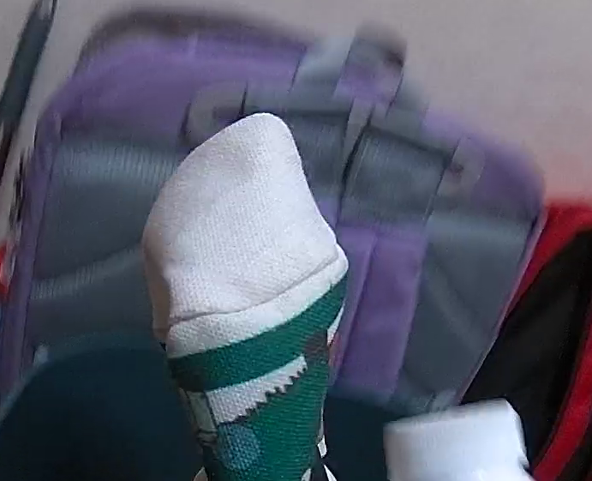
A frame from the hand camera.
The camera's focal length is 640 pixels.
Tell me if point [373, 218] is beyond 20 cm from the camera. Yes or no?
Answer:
Yes.
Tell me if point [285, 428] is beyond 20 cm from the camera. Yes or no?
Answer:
No.
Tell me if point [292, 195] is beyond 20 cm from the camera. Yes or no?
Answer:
No.
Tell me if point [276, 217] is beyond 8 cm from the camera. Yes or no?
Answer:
Yes.
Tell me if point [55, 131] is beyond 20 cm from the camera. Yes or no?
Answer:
Yes.
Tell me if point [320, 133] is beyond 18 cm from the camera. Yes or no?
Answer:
Yes.
